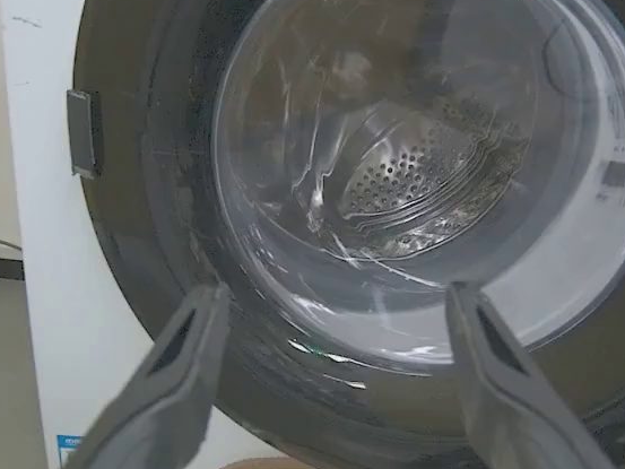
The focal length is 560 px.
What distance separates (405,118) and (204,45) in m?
0.176

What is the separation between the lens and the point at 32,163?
45.7 cm

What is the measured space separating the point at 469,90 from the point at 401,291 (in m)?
0.191

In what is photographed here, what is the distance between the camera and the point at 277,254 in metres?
0.514

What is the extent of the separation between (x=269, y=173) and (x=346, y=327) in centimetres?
15.6

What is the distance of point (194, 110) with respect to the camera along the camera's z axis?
0.439m

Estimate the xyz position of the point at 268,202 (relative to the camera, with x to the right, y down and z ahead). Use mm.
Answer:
(-39, -27, 506)

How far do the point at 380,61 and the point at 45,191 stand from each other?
0.959 ft

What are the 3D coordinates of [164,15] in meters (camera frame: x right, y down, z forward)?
(-0.101, -0.149, 0.393)

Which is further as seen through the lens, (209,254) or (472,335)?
(209,254)

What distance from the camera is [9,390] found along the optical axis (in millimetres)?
842

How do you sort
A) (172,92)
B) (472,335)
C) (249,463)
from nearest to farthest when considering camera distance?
(472,335)
(172,92)
(249,463)

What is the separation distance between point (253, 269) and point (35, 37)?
244 mm

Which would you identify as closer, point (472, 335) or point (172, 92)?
point (472, 335)

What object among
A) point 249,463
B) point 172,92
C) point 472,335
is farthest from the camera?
point 249,463

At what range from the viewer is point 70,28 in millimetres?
416

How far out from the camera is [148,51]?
1.318 ft

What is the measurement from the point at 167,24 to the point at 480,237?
0.318 metres

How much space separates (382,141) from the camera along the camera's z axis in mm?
493

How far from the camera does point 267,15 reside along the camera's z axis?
421 millimetres

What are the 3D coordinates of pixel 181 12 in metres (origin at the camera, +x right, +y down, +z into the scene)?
(-0.090, -0.151, 0.395)

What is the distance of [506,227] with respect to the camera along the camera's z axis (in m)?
0.496
